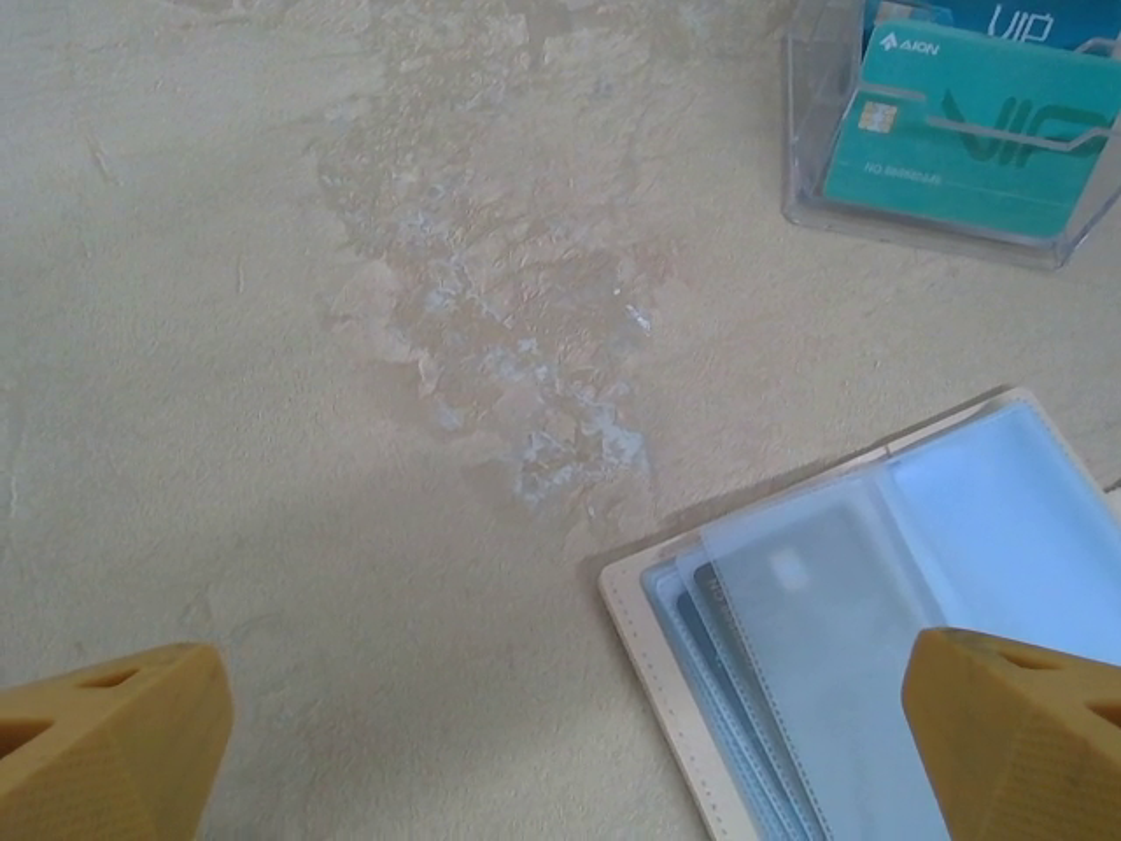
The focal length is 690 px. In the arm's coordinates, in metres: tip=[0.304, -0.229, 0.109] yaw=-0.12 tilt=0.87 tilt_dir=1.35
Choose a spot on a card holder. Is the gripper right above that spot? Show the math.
Card holder: at (841, 614)
Spot straight below the gripper: (515, 687)
Error right in the picture ≈ 0.088 m
Error up in the picture ≈ 0.019 m
Picture right, in the arm's axes = (cos(yaw), sin(yaw)) = (cos(-0.12), sin(-0.12)) = (0.993, -0.120)
Picture up, in the arm's axes = (-sin(yaw), cos(yaw)) = (0.120, 0.993)
Move = error right × picture right + error up × picture up = 0.088 × (0.993, -0.120) + 0.019 × (0.120, 0.993) = (0.090, 0.008) m
Goal = tip + move = (0.304, -0.229) + (0.090, 0.008) = (0.394, -0.221) m
Distance to move = √(0.090² + 0.008²) = 0.090 m
Lined up (within 0.02 m)? 0.090 ≥ 0.02, so no
